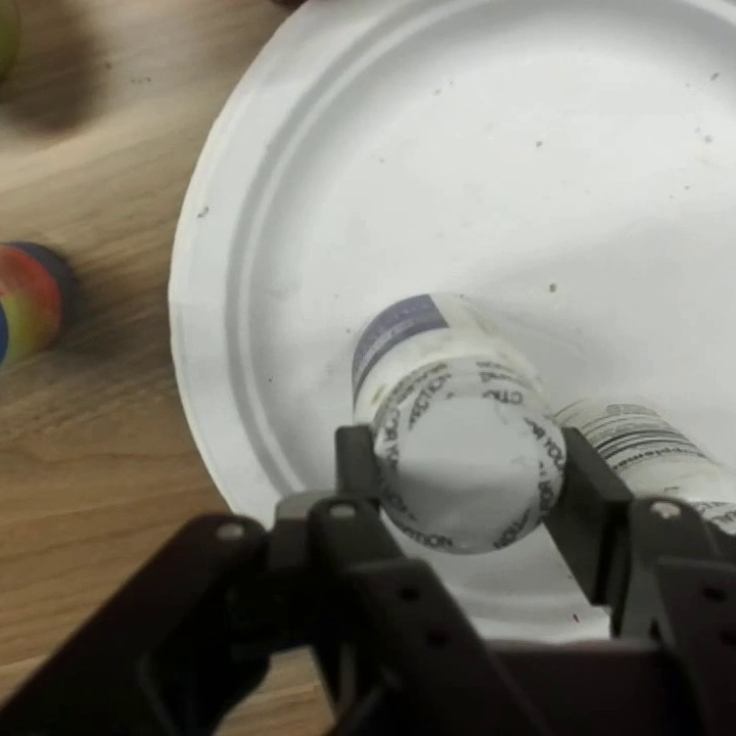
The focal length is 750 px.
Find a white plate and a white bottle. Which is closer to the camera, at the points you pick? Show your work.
White plate: pixel (654, 170), depth: about 21.5 cm
White bottle: pixel (450, 400), depth: about 14.8 cm
Compare the depths: 14.8 < 21.5
Answer: white bottle
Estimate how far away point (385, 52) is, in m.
0.197
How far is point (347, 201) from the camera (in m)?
0.219
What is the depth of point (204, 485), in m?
0.249
